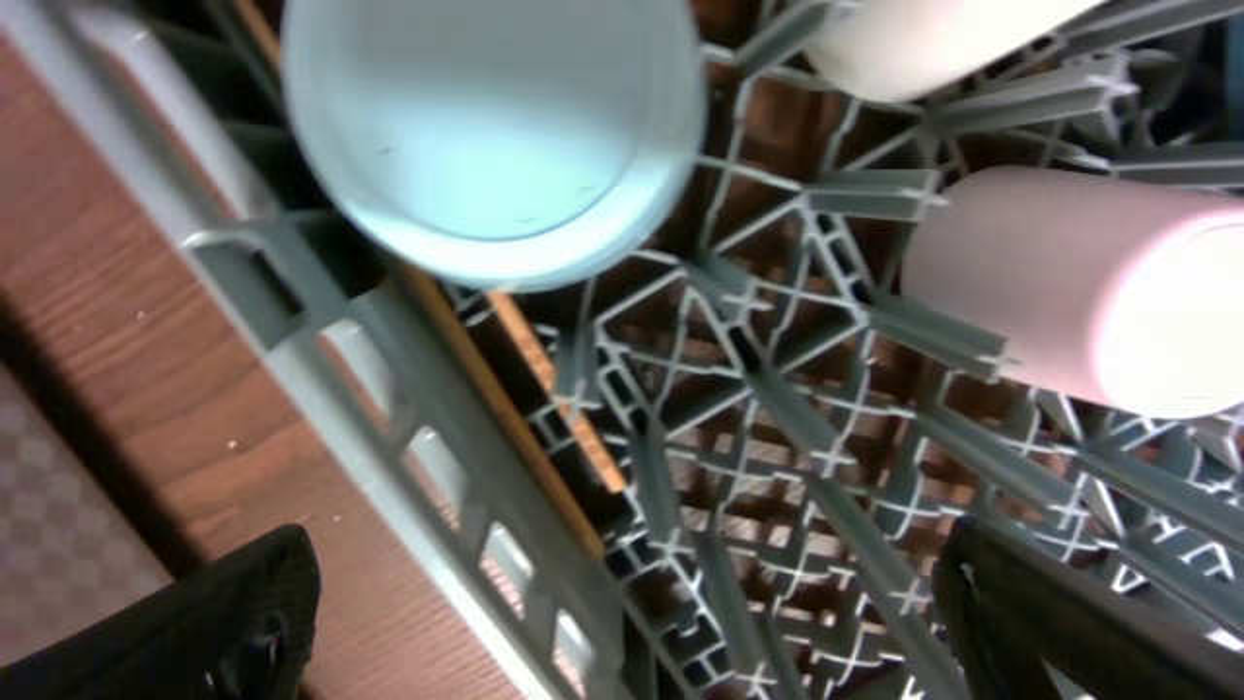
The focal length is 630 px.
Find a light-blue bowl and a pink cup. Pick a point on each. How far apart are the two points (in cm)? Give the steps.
Light-blue bowl: pixel (488, 125), depth ≈ 14.7 cm
Pink cup: pixel (1089, 282), depth ≈ 15.9 cm
Difference in the image plane ≈ 15.4 cm
Depth difference = 15.9 - 14.7 = 1.2 cm
Distance = √(difference in the image plane² + depth difference²) = √(15.4² + 1.2²) = 15.4 cm
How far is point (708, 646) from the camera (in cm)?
27.8
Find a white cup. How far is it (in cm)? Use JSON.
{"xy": [933, 37], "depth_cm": 17.1}
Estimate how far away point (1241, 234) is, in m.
0.15
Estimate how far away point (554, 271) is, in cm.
16.3
